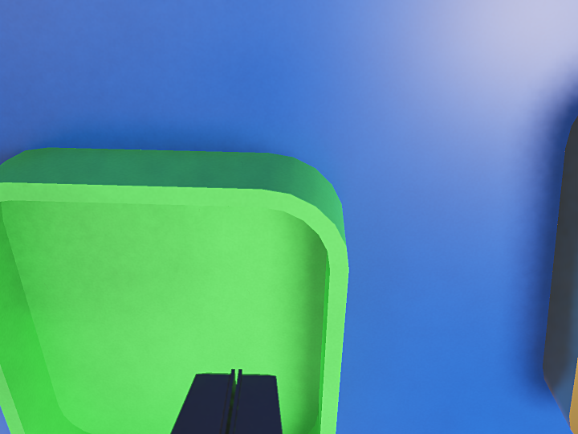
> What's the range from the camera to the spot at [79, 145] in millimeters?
The camera is 144 mm from the spot at [79, 145].
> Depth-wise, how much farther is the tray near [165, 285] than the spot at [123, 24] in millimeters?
35 mm more distance.
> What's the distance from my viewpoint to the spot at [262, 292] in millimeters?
163 mm.
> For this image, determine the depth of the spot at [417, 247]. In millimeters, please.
The camera is 156 mm from the spot at [417, 247].
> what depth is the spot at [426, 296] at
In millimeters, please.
That's 165 mm.
